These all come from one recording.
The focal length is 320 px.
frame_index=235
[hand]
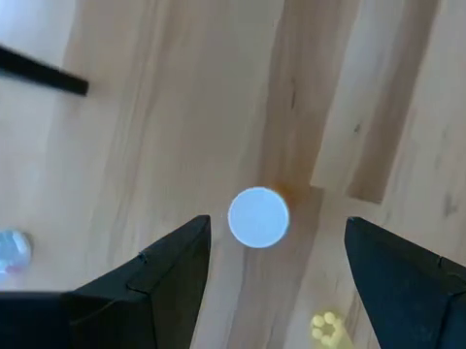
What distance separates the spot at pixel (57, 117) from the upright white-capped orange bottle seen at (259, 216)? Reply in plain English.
Best guess: 17.0 centimetres.
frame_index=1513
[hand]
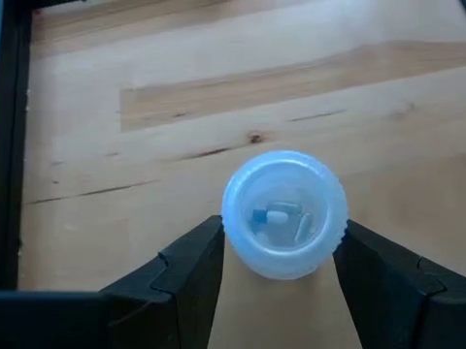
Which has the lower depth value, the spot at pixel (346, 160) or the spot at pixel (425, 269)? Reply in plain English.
The spot at pixel (425, 269) is nearer the lens.
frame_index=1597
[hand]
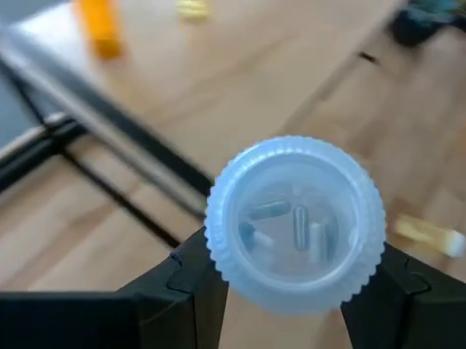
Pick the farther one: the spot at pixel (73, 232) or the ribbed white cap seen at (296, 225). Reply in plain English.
It's the spot at pixel (73, 232).
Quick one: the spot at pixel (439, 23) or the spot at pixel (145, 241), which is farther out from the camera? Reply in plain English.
The spot at pixel (439, 23) is further.
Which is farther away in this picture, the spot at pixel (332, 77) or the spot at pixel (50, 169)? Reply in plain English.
Probably the spot at pixel (50, 169).
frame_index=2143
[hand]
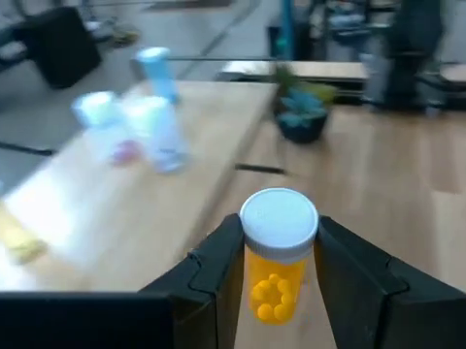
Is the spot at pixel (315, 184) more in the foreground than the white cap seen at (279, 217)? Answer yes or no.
No.
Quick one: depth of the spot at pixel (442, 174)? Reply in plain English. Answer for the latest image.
The spot at pixel (442, 174) sits about 42.0 centimetres away.
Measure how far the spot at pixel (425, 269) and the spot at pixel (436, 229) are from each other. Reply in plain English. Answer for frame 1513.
That's roughly 7.7 centimetres.
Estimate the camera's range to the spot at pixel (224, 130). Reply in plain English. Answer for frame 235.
20.5 centimetres, roughly.
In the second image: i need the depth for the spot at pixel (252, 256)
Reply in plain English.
Approximately 8.3 centimetres.
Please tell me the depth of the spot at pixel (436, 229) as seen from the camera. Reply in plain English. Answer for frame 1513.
It's about 12.8 centimetres away.
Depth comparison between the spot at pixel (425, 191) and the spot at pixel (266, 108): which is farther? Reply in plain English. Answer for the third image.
The spot at pixel (425, 191), by depth.
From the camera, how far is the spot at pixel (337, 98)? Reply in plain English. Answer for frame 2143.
It's about 59.4 centimetres away.
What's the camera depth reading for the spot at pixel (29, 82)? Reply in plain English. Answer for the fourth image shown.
348.7 centimetres.
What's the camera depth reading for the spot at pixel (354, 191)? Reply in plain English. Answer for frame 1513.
Looks like 13.9 centimetres.
